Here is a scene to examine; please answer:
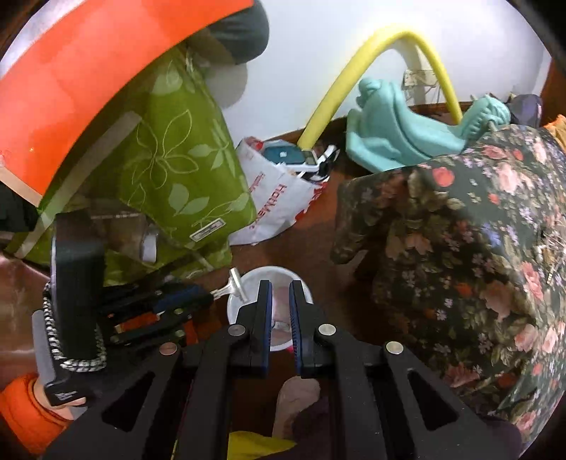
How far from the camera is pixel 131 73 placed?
0.097 m

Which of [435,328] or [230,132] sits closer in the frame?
[435,328]

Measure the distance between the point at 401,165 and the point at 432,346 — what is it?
62.4 centimetres

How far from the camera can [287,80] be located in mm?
584

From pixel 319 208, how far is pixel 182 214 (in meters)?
0.534

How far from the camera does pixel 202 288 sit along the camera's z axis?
206mm

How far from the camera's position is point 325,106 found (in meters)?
0.675

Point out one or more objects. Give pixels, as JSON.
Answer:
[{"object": "yellow foam hoop", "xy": [340, 85]}]

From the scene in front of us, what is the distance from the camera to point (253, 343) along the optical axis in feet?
0.235

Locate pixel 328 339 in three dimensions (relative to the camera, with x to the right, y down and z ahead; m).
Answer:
(0.019, 0.038, 0.070)

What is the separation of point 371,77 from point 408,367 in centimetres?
90.3

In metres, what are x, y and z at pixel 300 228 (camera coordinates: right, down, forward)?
(0.080, -0.017, 0.717)

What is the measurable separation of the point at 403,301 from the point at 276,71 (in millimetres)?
690

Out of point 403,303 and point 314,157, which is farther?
point 314,157

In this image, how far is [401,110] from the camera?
491 mm

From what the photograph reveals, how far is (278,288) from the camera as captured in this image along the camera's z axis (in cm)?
57.1

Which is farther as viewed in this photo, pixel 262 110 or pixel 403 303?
pixel 262 110

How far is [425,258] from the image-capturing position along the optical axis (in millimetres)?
220
